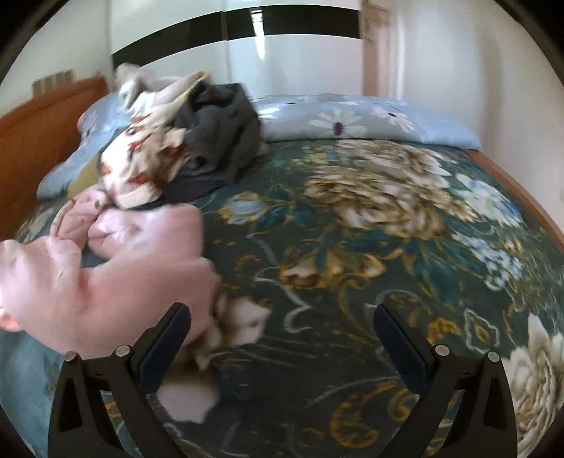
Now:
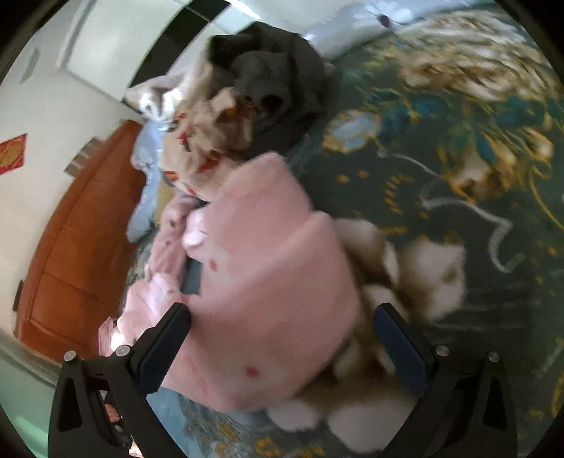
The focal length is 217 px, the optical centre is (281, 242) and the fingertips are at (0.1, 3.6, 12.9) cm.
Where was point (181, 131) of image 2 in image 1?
[133, 141]
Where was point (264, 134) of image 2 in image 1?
[185, 179]
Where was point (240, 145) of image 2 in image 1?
[164, 176]
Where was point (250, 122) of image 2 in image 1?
[181, 165]
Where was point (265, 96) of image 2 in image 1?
[200, 156]
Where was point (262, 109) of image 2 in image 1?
[194, 161]
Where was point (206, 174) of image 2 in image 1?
[131, 187]
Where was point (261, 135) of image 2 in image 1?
[182, 179]
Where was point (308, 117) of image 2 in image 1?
[221, 183]
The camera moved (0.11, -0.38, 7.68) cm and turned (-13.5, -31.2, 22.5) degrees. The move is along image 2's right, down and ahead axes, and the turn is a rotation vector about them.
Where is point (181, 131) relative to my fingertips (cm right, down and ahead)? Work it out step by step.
Match in image 1: (133, 141)
Lens distortion: too large to triangulate
Depth ≈ 24.1 cm
Right of the camera ≈ -13.4 cm
Down from the camera ≈ -14.8 cm
Offset = (right, down, depth) - fingertips = (-13.4, -14.8, 24.1) - (0.1, 3.6, 12.9) = (-13.5, -18.4, 11.2) cm
Between the fingers? no
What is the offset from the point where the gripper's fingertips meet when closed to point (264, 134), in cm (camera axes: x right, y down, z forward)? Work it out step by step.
Match in image 1: (185, 179)
Lens distortion: too large to triangulate
Depth ≈ 25.9 cm
Right of the camera ≈ -2.2 cm
Down from the camera ≈ -14.3 cm
Offset = (right, down, depth) - fingertips = (-2.2, -14.3, 25.9) - (0.1, 3.6, 12.9) = (-2.3, -17.9, 13.0) cm
Between the fingers? no
